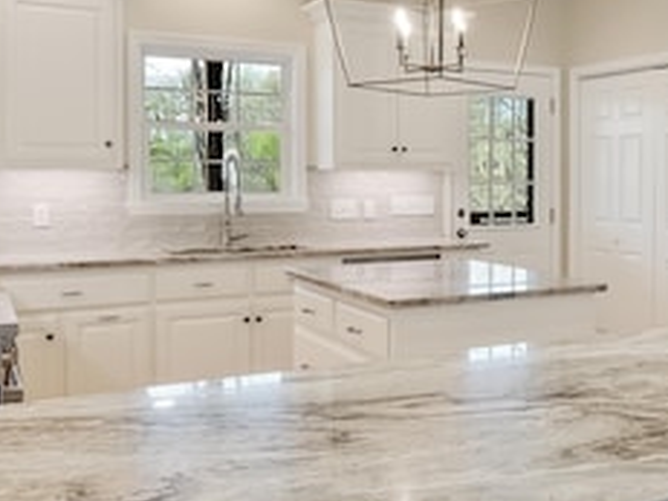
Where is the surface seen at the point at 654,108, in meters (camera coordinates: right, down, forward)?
(2.00, -0.88, 5.30)

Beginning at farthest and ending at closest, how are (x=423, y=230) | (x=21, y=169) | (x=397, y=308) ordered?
1. (x=423, y=230)
2. (x=21, y=169)
3. (x=397, y=308)

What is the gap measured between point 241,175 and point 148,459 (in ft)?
14.1

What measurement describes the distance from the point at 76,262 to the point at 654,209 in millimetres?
3257

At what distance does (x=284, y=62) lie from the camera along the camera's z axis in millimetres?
5518

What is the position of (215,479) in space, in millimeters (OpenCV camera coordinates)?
(-132, 273, 1171)

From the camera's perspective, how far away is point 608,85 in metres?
5.75

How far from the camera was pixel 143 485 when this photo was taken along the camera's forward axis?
1164mm

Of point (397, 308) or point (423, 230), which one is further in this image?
point (423, 230)

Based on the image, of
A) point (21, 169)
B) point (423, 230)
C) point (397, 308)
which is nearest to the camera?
point (397, 308)

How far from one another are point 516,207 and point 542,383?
469 centimetres

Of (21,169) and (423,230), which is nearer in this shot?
(21,169)

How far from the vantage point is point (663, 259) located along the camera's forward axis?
5.28 meters

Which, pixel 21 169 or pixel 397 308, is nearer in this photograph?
pixel 397 308

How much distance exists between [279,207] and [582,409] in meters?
4.15

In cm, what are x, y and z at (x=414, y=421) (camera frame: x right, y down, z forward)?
(13, 26, 139)

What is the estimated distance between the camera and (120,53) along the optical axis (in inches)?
194

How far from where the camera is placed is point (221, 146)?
546cm

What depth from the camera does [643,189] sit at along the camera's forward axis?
543 cm

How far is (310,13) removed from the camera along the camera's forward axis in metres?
5.44

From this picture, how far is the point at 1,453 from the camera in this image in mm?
1314

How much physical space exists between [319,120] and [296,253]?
89 centimetres

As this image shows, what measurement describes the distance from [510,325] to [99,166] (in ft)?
8.39
